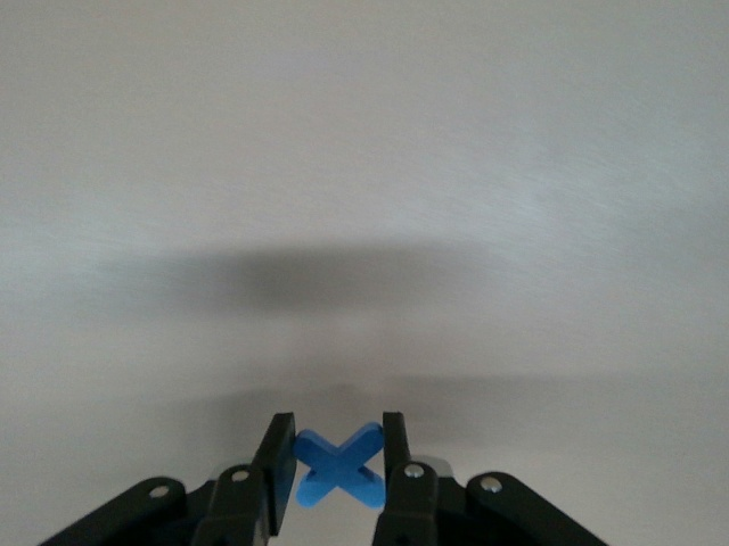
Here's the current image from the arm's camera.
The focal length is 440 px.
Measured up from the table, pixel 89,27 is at 0.0cm.
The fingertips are 3.5cm off the table.
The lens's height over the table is 19.3cm.
